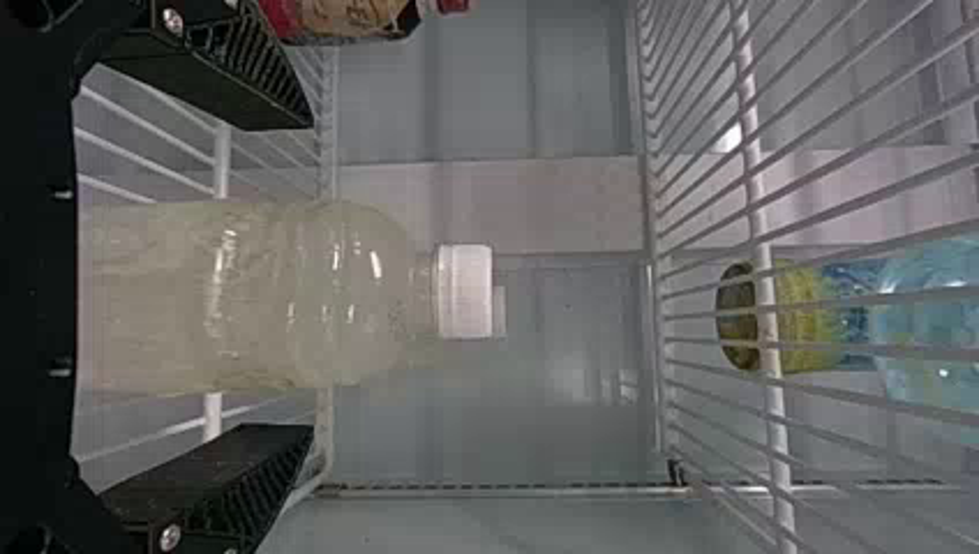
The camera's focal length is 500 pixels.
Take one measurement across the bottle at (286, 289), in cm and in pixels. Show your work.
Actual span ≈ 5.6 cm
Endpoints: (286, 204), (286, 388)
Span in pixels = 388 − 204 = 184 px
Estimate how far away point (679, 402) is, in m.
0.417
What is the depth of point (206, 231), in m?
0.142
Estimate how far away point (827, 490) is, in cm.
36.9
